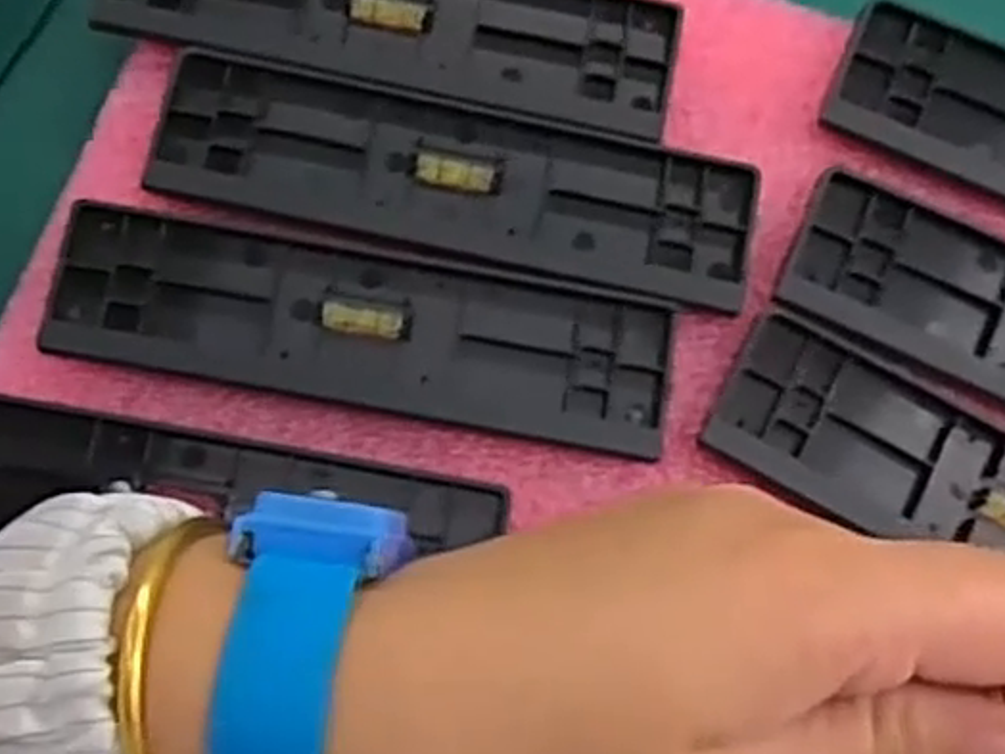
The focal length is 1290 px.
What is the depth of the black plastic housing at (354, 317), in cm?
33.3
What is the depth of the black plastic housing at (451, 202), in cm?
34.3
